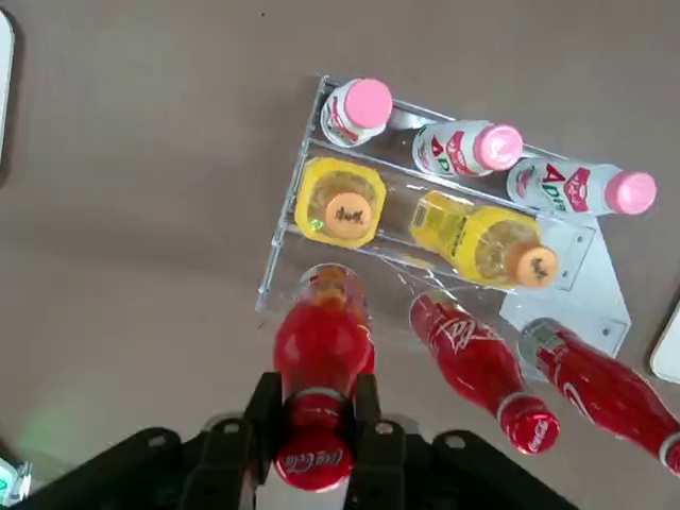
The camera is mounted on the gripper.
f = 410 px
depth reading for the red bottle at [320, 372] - 16.0 cm
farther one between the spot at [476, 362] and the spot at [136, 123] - The spot at [136, 123]
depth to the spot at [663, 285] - 62.3 cm
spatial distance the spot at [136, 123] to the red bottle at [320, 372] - 47.9 cm
